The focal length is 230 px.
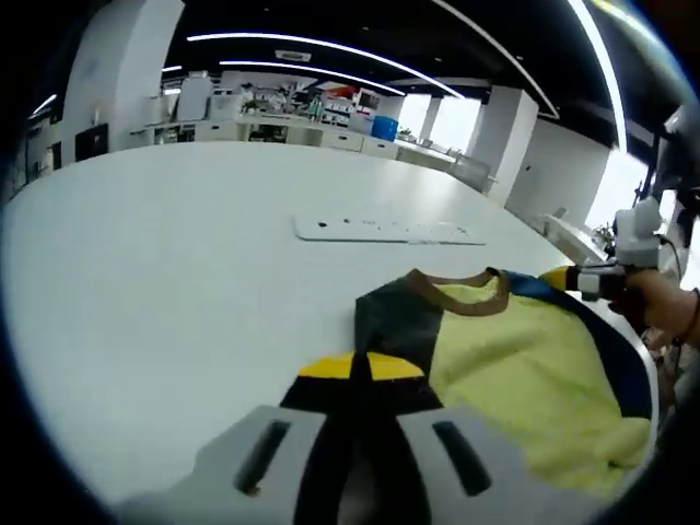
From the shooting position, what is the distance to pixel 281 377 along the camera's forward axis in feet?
0.358

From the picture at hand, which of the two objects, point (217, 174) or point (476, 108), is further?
point (476, 108)

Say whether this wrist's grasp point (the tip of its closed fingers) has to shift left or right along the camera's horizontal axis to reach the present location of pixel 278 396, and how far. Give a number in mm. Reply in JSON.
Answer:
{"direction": "left", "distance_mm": 39}

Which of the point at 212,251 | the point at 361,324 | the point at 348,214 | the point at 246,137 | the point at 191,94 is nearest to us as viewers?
the point at 361,324

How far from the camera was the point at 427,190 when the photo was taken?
0.524m

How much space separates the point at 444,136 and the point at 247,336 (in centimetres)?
553.9

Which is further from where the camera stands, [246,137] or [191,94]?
[246,137]

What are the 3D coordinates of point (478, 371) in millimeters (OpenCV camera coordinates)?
(81, 75, 128)

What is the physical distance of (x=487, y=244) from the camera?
34.3 centimetres

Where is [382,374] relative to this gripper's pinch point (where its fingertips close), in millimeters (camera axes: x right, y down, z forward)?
(13, 0, -31)

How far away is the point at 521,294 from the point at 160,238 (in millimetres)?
397

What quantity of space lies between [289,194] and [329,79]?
20.671 ft

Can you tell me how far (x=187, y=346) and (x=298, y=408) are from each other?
3.51 inches

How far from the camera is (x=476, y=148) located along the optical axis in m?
3.402

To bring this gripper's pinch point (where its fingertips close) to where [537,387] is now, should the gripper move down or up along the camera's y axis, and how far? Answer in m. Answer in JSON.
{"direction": "down", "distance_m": 0.047}

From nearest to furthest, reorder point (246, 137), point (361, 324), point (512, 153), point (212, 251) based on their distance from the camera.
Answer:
point (361, 324) → point (212, 251) → point (246, 137) → point (512, 153)

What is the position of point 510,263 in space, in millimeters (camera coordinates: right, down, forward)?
(238, 4, 307)

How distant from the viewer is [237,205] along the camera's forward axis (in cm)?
26.0

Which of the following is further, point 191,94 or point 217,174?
point 191,94

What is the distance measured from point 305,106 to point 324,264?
5662 mm

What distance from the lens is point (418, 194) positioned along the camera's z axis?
47.7 centimetres

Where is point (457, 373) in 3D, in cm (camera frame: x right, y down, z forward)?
(6.3, 7.2, 12.4)

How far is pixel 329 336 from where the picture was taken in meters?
0.141

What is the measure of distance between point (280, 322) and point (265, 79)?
20.329ft

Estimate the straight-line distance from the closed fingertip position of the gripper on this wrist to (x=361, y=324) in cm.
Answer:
2.4

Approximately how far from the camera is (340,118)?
4687 mm

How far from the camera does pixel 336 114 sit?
4.618m
